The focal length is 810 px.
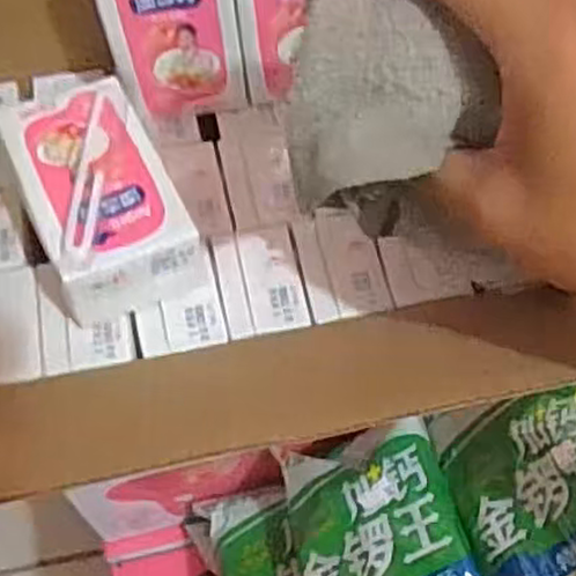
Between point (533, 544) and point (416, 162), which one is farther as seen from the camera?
point (533, 544)

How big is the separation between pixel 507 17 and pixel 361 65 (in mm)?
49

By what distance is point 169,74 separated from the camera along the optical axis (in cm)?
45.8

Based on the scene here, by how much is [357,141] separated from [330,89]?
1.9cm

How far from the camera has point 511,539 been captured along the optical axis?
0.411 metres

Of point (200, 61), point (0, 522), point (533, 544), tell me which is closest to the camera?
point (533, 544)

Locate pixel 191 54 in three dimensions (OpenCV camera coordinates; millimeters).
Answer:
(-48, -118, 452)

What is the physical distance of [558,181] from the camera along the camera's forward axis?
25.2 centimetres

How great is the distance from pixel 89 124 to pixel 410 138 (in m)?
0.198

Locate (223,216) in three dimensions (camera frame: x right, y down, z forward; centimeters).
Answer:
(-3.3, -3.6, 44.6)

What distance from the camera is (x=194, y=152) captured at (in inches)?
18.62

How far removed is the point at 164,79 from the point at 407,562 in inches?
11.28

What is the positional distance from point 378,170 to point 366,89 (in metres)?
0.026

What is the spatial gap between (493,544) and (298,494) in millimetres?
114

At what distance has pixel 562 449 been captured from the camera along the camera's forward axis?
0.427 meters

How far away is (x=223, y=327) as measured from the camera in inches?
15.95

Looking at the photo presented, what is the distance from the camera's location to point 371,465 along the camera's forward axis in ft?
1.405

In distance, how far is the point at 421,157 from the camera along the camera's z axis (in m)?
0.282

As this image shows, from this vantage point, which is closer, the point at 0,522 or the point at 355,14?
the point at 355,14

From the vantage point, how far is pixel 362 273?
413 mm

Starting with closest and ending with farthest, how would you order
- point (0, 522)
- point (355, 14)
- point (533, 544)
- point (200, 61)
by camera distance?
1. point (355, 14)
2. point (533, 544)
3. point (200, 61)
4. point (0, 522)

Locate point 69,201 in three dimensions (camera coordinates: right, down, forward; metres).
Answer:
(-0.098, -0.037, 0.395)

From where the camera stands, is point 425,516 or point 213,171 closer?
point 425,516
